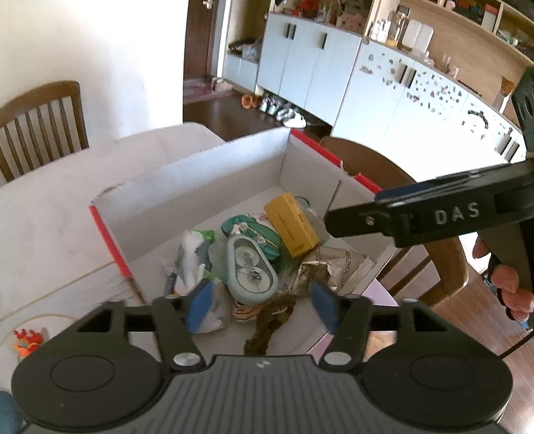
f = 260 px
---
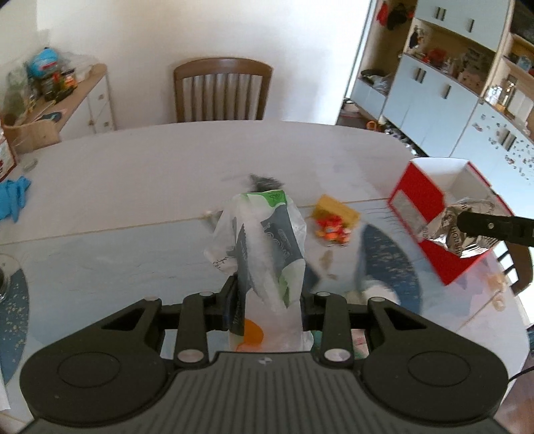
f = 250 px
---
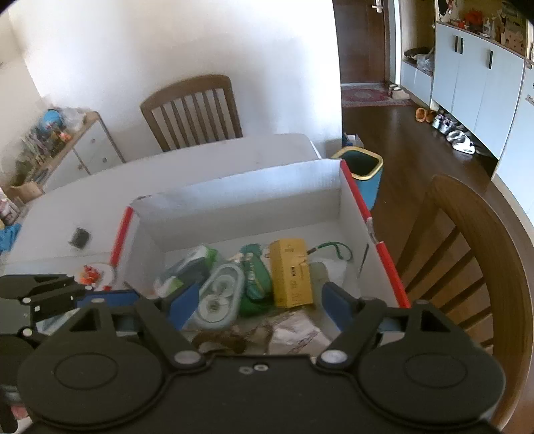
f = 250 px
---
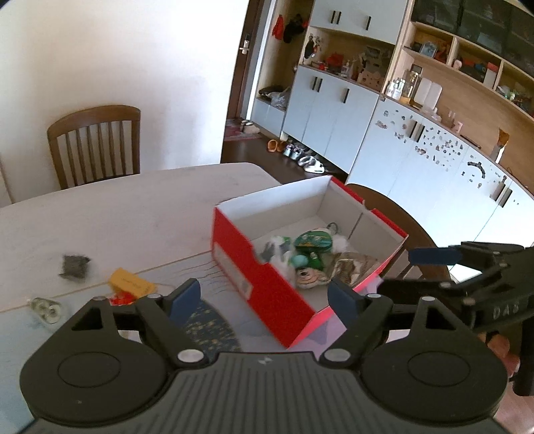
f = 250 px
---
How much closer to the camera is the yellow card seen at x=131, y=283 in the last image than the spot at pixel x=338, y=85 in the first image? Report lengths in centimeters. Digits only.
142.8
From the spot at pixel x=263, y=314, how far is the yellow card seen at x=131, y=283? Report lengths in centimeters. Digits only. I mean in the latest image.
19.3
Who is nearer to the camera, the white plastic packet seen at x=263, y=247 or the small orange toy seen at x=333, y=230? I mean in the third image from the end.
white plastic packet
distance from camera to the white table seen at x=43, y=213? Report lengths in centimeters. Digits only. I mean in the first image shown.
29.5
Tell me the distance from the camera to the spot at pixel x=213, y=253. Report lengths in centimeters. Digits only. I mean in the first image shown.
26.0
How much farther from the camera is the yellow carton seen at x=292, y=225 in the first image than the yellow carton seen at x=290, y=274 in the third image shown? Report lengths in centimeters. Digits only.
4.7
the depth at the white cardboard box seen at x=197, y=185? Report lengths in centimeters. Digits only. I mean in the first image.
29.7
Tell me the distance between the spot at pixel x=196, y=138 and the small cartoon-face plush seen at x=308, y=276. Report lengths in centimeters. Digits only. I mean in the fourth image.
118.4
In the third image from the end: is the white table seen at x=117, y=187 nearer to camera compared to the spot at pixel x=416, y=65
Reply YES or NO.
YES
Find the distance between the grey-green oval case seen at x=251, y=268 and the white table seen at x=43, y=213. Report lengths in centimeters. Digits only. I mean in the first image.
35.1
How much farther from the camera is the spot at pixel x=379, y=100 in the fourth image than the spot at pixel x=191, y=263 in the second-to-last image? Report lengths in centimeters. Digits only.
139.7
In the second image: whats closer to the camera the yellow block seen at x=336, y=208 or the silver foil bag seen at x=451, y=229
silver foil bag
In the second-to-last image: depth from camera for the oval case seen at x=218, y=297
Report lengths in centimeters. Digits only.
26.0
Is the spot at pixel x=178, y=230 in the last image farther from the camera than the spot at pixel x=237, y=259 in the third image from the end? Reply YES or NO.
YES
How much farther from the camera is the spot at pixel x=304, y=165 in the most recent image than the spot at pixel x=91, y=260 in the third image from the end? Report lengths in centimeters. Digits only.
214.1
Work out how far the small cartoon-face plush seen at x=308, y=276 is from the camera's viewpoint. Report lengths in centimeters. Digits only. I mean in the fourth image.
38.8
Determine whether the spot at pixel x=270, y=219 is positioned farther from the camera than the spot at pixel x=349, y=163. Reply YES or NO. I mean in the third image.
NO
